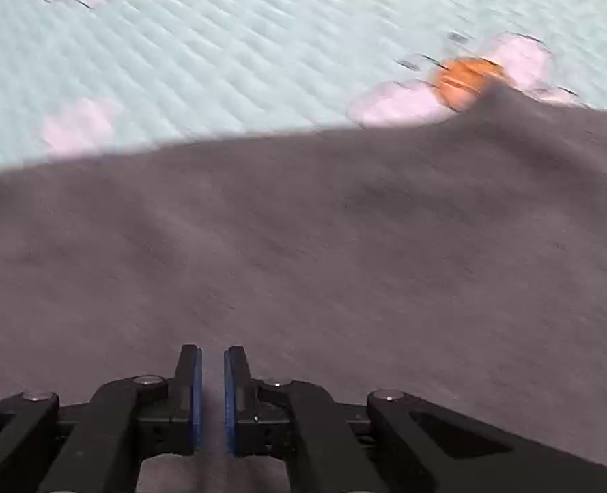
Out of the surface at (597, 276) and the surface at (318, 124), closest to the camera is the surface at (597, 276).
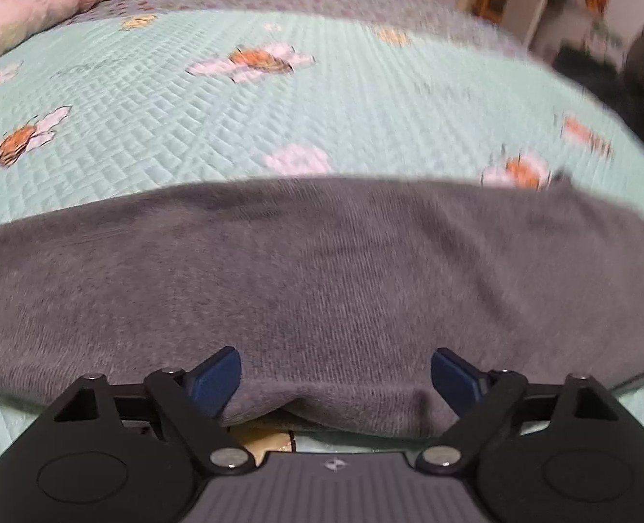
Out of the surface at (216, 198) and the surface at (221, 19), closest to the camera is the surface at (216, 198).
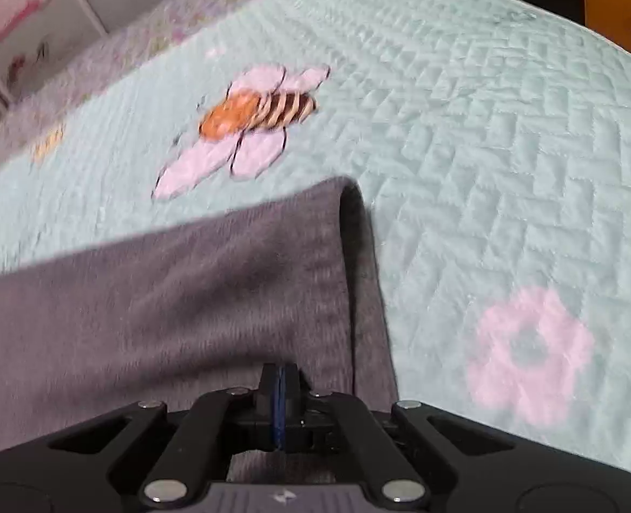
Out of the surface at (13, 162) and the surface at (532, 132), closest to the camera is the surface at (532, 132).
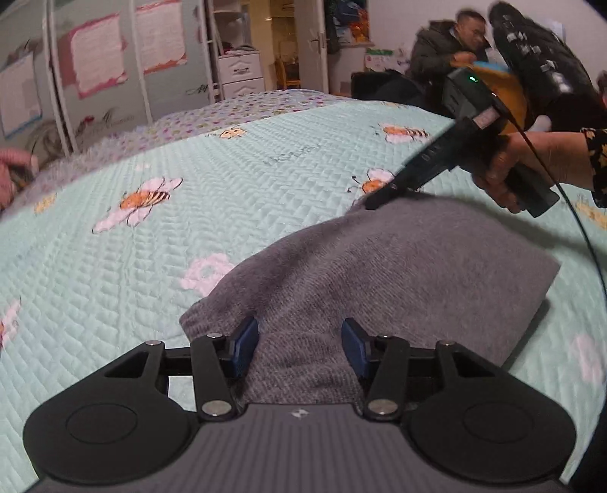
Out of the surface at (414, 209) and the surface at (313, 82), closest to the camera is the surface at (414, 209).
